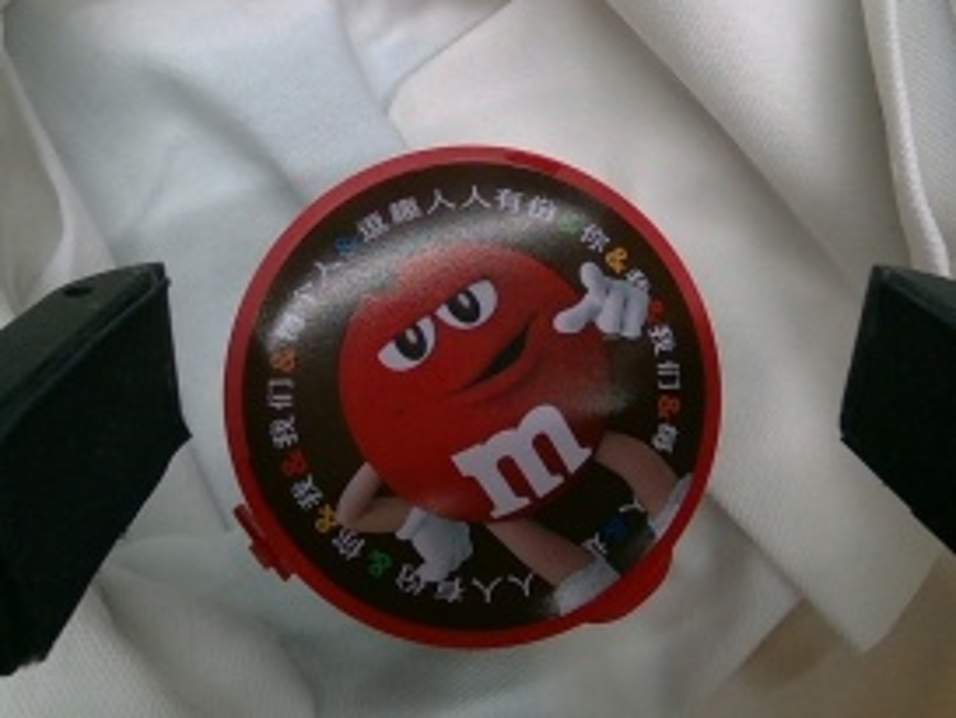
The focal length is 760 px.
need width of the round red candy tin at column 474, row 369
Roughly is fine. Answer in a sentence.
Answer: Edge to edge, the round red candy tin at column 474, row 369 spans 6cm.
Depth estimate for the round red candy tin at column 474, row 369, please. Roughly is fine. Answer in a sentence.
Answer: Along the camera's viewing axis, the round red candy tin at column 474, row 369 is 9cm out.
